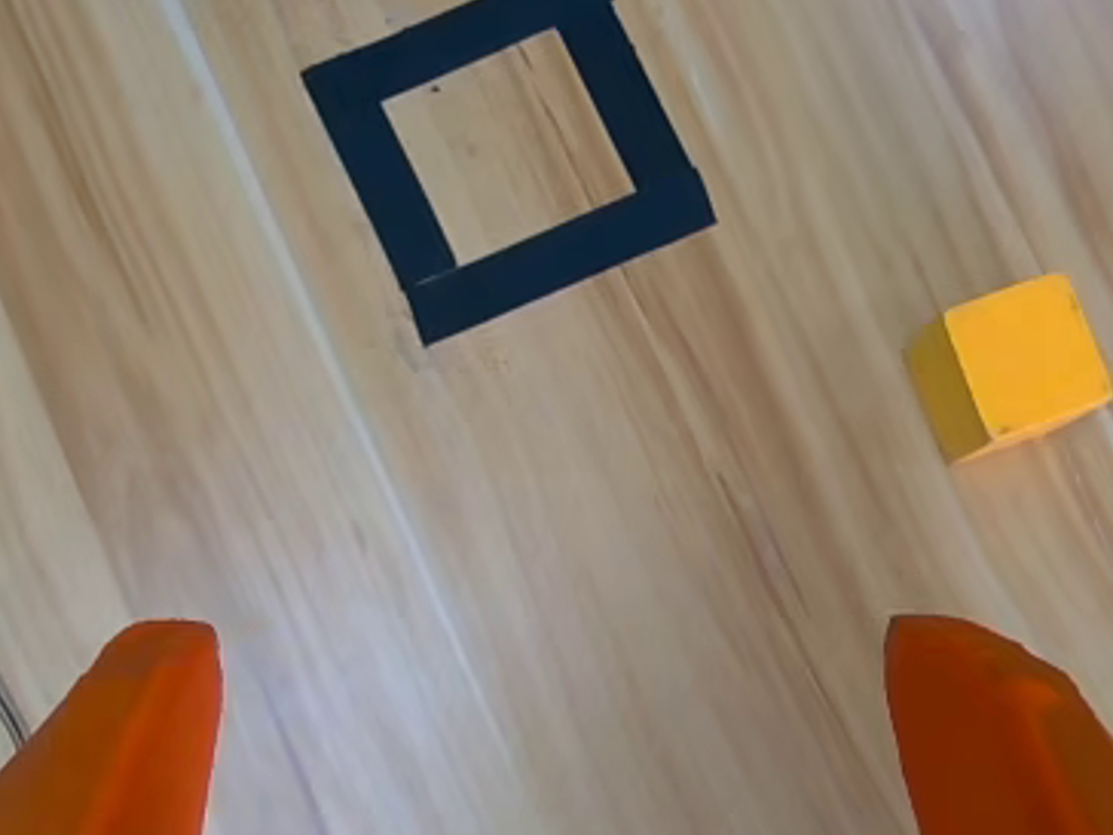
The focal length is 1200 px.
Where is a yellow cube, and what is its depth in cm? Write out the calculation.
Location: (1007, 368)
Endpoints: (925, 400), (1089, 334)
Apparent size = √((1089 - 925)² + (400 - 334)²) = 177 px
Actual size ≈ 4.9 cm
Distance from the camera = focal length · actual size / apparent size = 1200 · 4.9 / 177 = 33.2 cm
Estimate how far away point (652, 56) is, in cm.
39.0
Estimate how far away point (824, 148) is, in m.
0.386
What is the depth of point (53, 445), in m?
0.383
